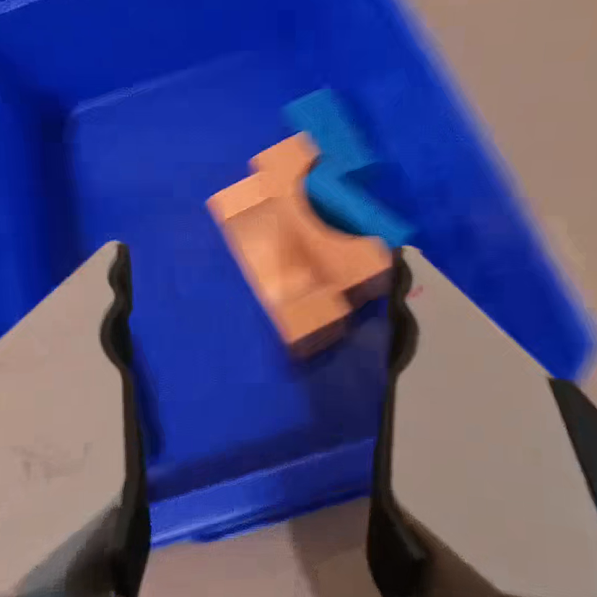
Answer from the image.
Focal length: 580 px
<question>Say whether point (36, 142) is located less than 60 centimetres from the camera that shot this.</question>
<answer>yes</answer>
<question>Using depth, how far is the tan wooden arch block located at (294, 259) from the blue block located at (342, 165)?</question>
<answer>6.0 centimetres</answer>
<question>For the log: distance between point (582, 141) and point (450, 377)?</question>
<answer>27.9 centimetres</answer>
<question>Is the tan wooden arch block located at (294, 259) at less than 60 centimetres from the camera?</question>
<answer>yes</answer>
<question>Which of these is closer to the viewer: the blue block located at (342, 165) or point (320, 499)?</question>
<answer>point (320, 499)</answer>
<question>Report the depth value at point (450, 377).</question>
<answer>9.3 centimetres</answer>
